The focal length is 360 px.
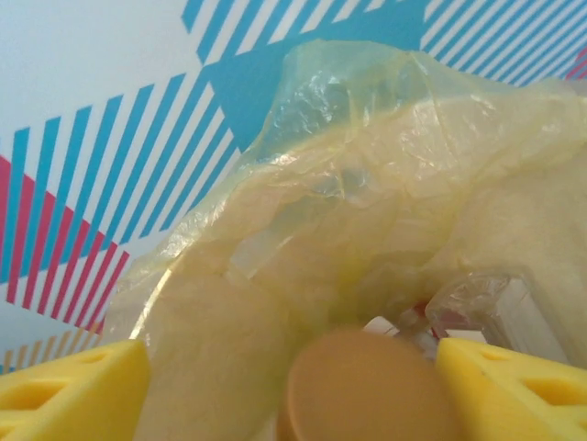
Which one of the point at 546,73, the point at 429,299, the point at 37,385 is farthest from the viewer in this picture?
the point at 429,299

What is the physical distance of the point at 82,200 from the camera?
172mm

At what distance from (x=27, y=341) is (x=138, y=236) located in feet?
0.526

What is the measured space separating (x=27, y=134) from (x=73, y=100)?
0.082 feet

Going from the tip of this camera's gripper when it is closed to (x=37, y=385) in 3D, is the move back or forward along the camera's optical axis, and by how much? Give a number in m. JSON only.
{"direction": "back", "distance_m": 0.023}

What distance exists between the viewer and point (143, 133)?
0.150m

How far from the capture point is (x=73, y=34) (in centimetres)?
11.3

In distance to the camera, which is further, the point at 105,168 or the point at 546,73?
the point at 546,73

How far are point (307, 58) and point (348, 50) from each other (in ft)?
0.049

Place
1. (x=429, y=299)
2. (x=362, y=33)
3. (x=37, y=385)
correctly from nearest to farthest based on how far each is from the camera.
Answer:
(x=37, y=385), (x=362, y=33), (x=429, y=299)

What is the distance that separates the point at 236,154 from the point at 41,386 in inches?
4.91

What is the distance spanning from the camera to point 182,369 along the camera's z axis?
15.1cm

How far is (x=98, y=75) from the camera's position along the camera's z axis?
126mm

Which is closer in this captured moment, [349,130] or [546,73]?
[349,130]

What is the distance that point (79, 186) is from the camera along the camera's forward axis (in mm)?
164

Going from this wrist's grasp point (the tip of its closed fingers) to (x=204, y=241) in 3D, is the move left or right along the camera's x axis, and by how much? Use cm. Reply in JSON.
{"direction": "left", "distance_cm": 3.3}

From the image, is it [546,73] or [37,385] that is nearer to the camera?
[37,385]

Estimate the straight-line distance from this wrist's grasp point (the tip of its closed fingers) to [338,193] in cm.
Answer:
7.2

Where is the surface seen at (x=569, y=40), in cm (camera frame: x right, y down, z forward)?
(13.1, -8.4, 16.6)

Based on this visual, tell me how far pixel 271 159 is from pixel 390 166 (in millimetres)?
47

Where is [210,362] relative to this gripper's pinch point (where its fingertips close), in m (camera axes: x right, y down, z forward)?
(-0.037, 0.031, 0.076)

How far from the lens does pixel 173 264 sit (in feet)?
0.435

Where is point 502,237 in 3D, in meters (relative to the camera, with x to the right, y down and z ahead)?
(0.125, 0.009, 0.209)

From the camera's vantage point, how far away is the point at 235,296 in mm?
174

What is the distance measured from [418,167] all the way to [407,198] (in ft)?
0.056

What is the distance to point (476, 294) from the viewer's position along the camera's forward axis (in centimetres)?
25.0

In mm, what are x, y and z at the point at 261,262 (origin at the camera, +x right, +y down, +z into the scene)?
(-13, 20, 177)
